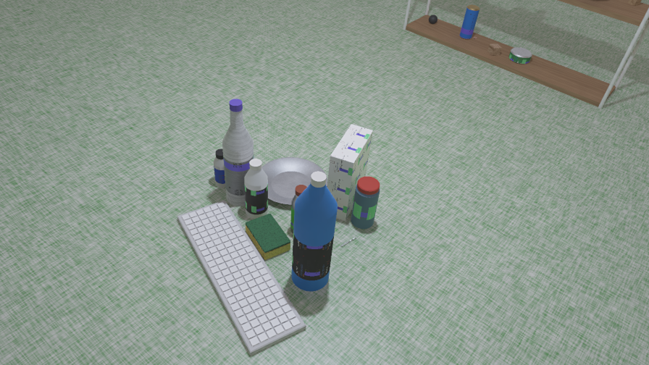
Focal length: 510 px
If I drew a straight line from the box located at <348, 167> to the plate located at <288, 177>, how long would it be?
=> 0.9ft
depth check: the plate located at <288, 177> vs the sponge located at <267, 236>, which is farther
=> The plate
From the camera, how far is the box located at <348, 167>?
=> 4.0ft
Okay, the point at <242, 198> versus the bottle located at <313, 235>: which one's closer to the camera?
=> The bottle located at <313, 235>
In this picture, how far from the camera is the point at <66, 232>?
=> 4.0ft
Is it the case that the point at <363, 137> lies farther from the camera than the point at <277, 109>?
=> Nope
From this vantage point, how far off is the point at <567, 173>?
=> 5.1ft
